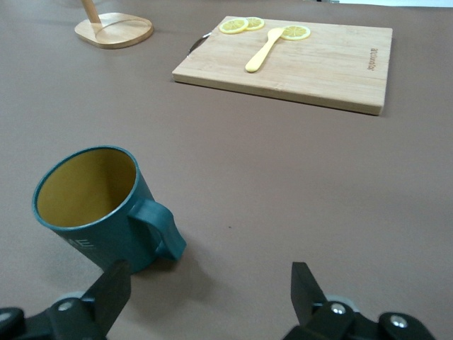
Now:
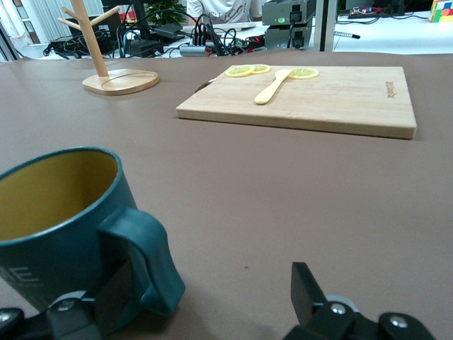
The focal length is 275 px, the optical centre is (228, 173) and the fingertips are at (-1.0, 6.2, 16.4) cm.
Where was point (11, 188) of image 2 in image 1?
[54, 182]
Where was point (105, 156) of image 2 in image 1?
[123, 154]
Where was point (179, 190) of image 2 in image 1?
[178, 160]
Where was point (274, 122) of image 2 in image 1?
[262, 92]
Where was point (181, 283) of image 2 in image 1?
[183, 241]
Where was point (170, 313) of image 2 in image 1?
[176, 260]
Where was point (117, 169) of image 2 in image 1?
[136, 170]
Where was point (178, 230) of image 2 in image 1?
[177, 195]
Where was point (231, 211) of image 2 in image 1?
[220, 180]
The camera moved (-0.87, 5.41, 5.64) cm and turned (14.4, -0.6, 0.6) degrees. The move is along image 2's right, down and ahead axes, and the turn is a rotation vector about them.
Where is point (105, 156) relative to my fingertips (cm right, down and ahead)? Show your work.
In image 1: (123, 154)
Lens distortion: small
With the camera's turn undone = (123, 154) rotated by (-14.4, 0.6, -0.6) degrees = (125, 225)
Shift in y = 225 - 156 = 69 px
Pixels from centre = 225 - 173 = 52 px
Depth = (focal length × move down - pixels from centre × move ahead) / shift = (275 × 5.41 - 52 × 5.64) / 69 = (1487.75 - 293.28) / 69 = 1194.47 / 69 = 17.3 cm
Right of the camera = (x - centre x) × depth / focal length = (105 - 228) × 17.3 / 275 = -7.7 cm
Down from the camera = (y - centre y) × depth / focal length = (156 - 173) × 17.3 / 275 = -1.1 cm
From the fingertips = (right, down, depth) - fingertips = (-7.7, -1.1, 17.3) - (-1.0, 6.2, 16.4) = (-6.7, -7.3, 0.9) cm
Is that point where the fingertips would close? no
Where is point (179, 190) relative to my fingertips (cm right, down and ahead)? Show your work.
In image 1: (178, 160)
Lens distortion: small
With the camera's turn undone = (178, 160) rotated by (-14.4, 0.6, -0.6) degrees = (180, 230)
Shift in y = 230 - 190 = 40 px
Pixels from centre = 230 - 173 = 57 px
Depth = (focal length × move down - pixels from centre × move ahead) / shift = (275 × 5.41 - 57 × 5.64) / 40 = (1487.75 - 321.48) / 40 = 1166.27 / 40 = 29.2 cm
Right of the camera = (x - centre x) × depth / focal length = (179 - 228) × 29.2 / 275 = -5.2 cm
Down from the camera = (y - centre y) × depth / focal length = (190 - 173) × 29.2 / 275 = 1.8 cm
From the fingertips = (right, down, depth) - fingertips = (-5.2, 1.8, 29.2) - (-1.0, 6.2, 16.4) = (-4.2, -4.4, 12.8) cm
Is that point where the fingertips would close? no
